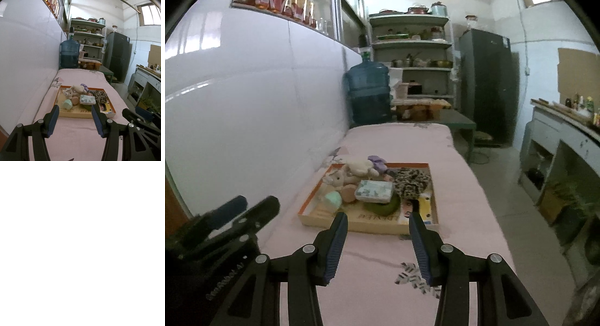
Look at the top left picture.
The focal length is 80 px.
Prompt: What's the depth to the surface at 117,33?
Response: The camera is 156.8 centimeters from the surface at 117,33.

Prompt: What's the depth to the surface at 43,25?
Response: The camera is 29.8 centimeters from the surface at 43,25.

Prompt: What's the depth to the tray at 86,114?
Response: The camera is 29.7 centimeters from the tray at 86,114.

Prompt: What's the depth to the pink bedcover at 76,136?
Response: The camera is 22.2 centimeters from the pink bedcover at 76,136.

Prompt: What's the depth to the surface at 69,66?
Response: The camera is 103.8 centimeters from the surface at 69,66.

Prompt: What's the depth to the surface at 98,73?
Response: The camera is 91.0 centimeters from the surface at 98,73.

